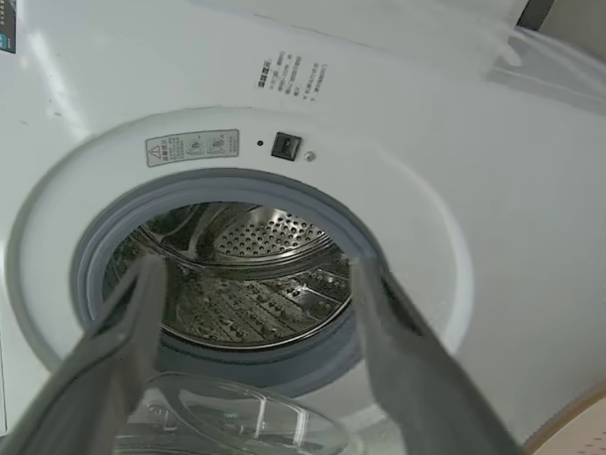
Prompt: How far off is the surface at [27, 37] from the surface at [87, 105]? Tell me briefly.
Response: The distance separating the surface at [87, 105] and the surface at [27, 37] is roughly 6.3 centimetres.

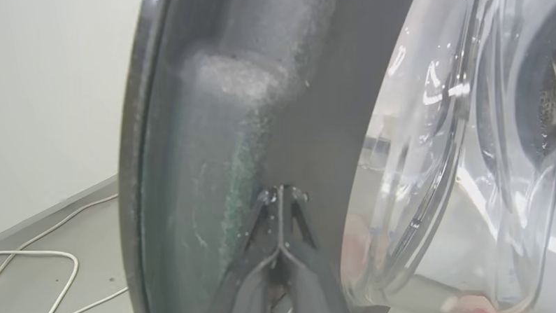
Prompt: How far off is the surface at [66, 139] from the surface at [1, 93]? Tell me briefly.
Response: The distance separating the surface at [1, 93] and the surface at [66, 139] is roughly 16.0 centimetres.

